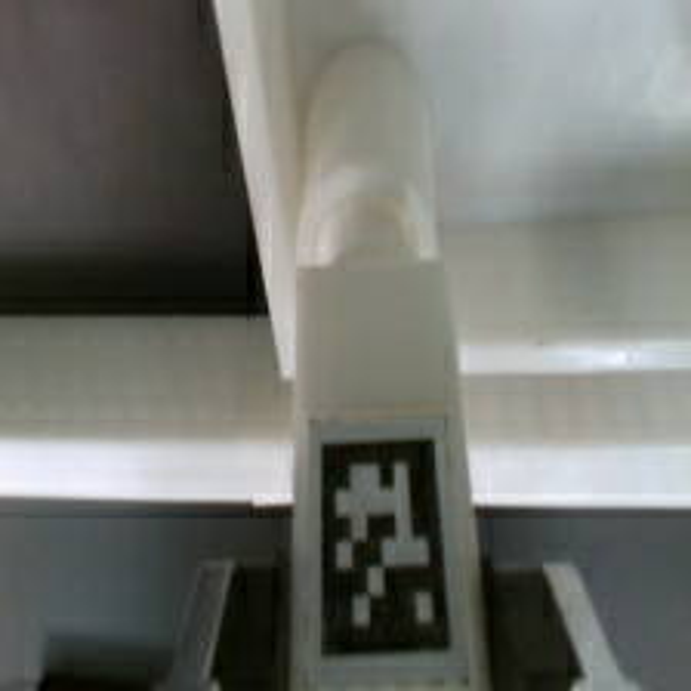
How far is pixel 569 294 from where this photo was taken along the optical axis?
142mm

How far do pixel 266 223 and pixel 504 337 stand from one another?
0.225 ft

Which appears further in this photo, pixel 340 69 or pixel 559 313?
pixel 559 313

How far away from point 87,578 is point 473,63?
26.3 centimetres

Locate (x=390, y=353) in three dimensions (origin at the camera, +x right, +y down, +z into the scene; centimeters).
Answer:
(0.7, 0.1, 8.0)

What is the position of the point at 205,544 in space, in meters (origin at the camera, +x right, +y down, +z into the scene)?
(-0.075, 0.059, 0.251)

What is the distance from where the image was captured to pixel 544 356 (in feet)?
0.449

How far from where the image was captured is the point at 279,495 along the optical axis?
16.3 centimetres

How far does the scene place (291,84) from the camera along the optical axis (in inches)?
4.72

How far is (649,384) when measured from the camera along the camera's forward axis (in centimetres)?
14.7

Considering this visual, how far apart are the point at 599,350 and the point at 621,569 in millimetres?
139

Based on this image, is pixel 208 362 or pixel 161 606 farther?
pixel 161 606

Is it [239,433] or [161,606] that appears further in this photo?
[161,606]

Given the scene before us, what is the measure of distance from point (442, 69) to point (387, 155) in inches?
1.17

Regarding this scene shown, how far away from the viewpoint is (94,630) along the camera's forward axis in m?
0.310

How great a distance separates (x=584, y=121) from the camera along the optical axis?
0.126 metres

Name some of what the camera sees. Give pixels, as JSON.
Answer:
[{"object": "white band", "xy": [140, 470]}]

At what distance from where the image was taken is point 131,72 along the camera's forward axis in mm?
130
